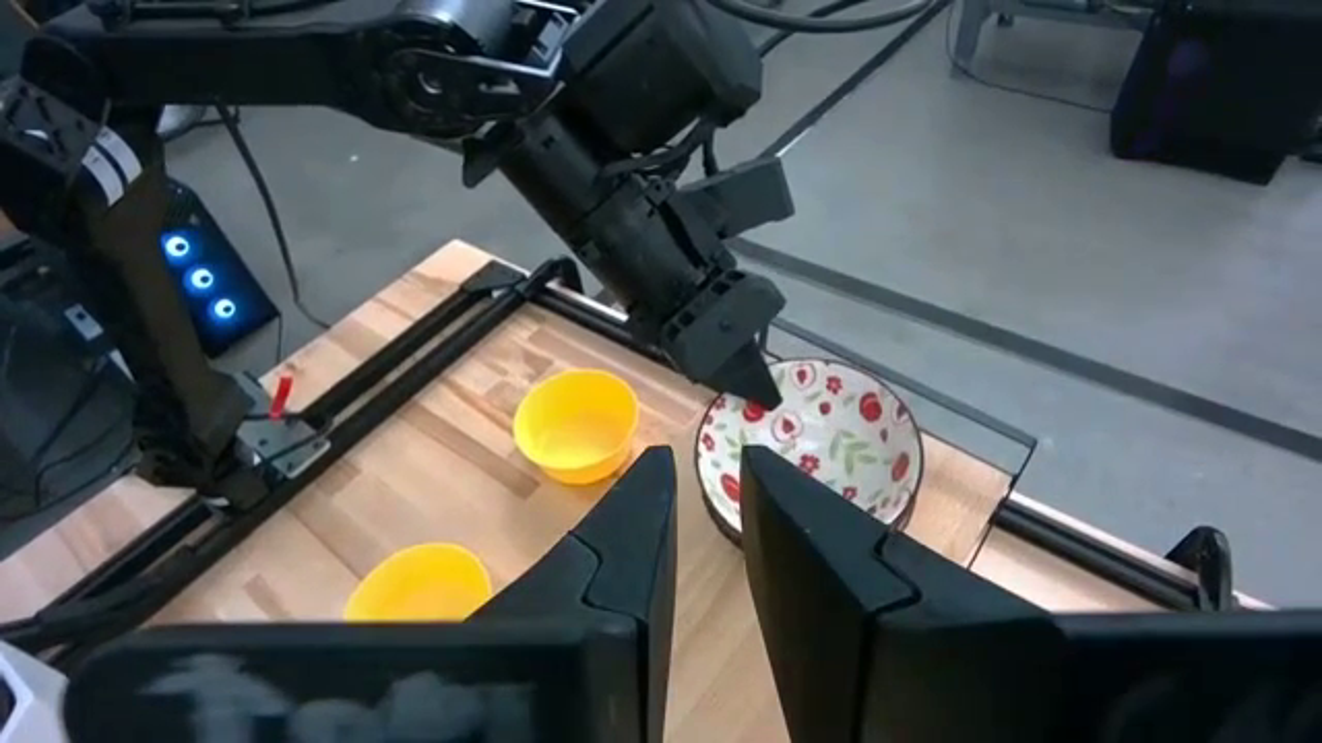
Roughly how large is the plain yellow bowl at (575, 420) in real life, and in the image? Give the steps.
True size ≈ 11.4 cm
Edges: (515, 427), (635, 427)
Apparent size = 635 − 515 = 120 px
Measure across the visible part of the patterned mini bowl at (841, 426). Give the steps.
True size ≈ 12.2 cm
Edges: (696, 454), (919, 437)
Apparent size = √((919 − 696)² + (454 − 437)²) = 224 px
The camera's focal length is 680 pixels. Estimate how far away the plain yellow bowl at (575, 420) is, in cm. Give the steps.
Distance from the camera = focal length × true size ÷ apparent size = 680 × 11.4 ÷ 120 = 64.6 cm
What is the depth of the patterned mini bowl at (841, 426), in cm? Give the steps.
Distance from the camera = focal length × true size ÷ apparent size = 680 × 12.2 ÷ 224 = 37.0 cm
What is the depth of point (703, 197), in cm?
34.7
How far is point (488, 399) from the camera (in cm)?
73.0
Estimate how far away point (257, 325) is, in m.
2.152
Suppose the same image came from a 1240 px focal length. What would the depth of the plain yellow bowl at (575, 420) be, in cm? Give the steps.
Distance from the camera = focal length × true size ÷ apparent size = 1240 × 11.4 ÷ 120 = 117.8 cm
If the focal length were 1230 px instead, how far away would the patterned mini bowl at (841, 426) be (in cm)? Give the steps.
Distance from the camera = focal length × true size ÷ apparent size = 1230 × 12.2 ÷ 224 = 67.0 cm
